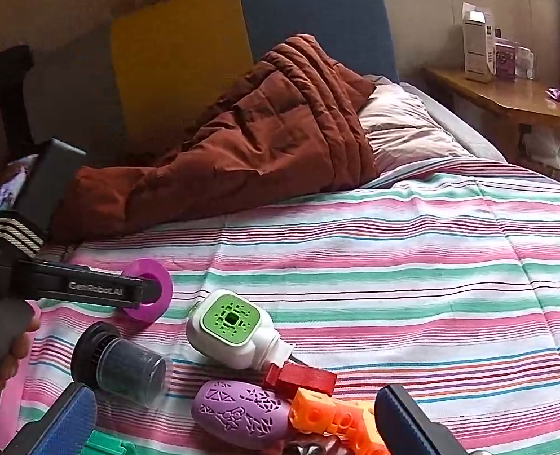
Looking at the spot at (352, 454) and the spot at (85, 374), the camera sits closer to the spot at (352, 454).
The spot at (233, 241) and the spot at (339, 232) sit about 115mm from each other.
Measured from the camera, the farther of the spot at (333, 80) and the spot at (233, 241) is the spot at (333, 80).
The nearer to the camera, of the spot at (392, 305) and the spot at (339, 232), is the spot at (392, 305).
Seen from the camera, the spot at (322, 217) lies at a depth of 391mm.
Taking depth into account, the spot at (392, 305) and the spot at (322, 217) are 142mm apart.
